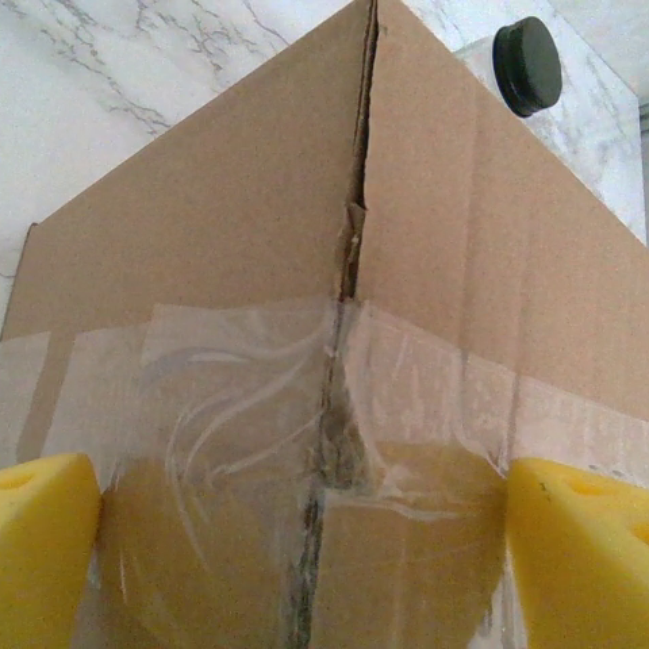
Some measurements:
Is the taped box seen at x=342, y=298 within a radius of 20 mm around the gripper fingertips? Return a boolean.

false

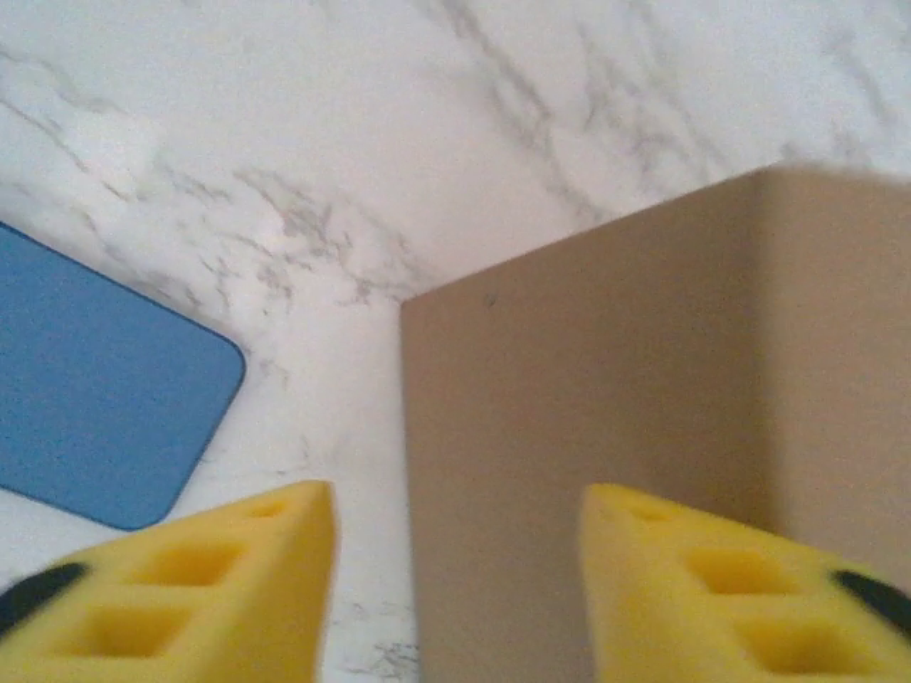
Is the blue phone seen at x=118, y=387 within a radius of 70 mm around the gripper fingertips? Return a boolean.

false

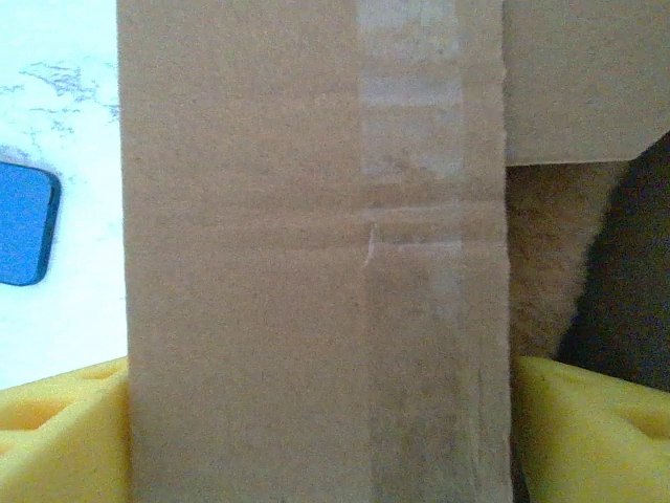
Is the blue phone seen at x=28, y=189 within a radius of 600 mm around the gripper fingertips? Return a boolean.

true

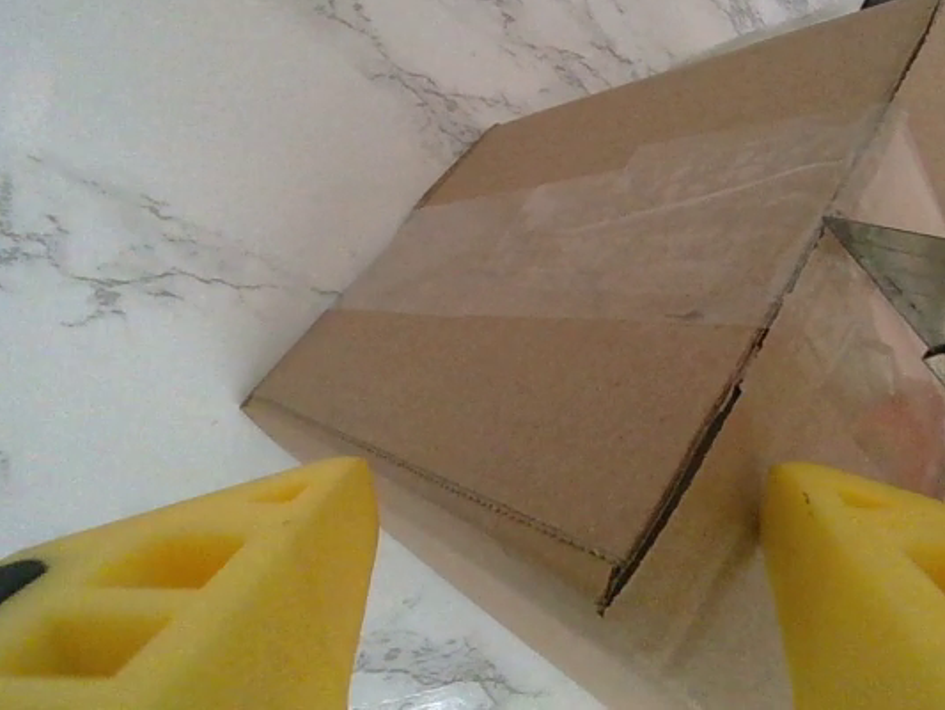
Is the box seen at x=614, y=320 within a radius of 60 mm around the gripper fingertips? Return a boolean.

true

